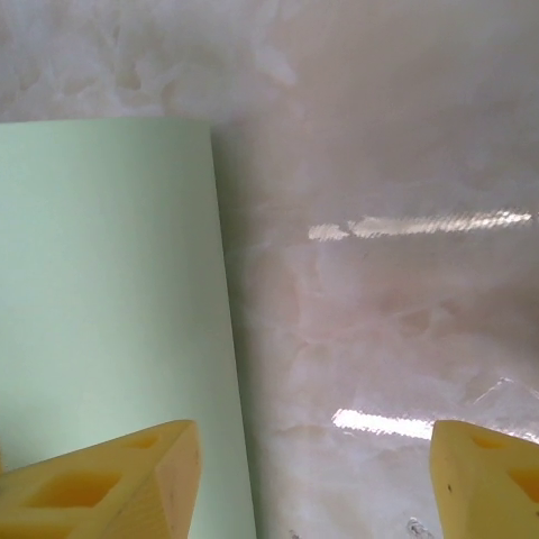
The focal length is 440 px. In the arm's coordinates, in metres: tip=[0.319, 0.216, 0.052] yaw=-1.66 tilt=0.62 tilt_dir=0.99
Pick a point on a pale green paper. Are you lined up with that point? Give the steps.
Pale green paper: at (90, 277)
Spot straight below the gripper: (395, 371)
Error right in the image ≈ -0.060 m
Error up in the image ≈ 0.031 m
Image right, in the arm's axes = (cos(yaw), sin(yaw)) = (cos(-1.66), sin(-1.66)) = (-0.089, -0.996)
Image up, in the arm's axes = (-sin(yaw), cos(yaw)) = (0.996, -0.089)
Move = error right × image right + error up × image up = -0.060 × (-0.089, -0.996) + 0.031 × (0.996, -0.089) = (0.036, 0.057) m
Target = tip + move = (0.319, 0.216) + (0.036, 0.057) = (0.355, 0.273) m
Distance to move = √(0.036² + 0.057²) = 0.067 m
Lined up (within 0.02 m)? 0.067 ≥ 0.02, so no
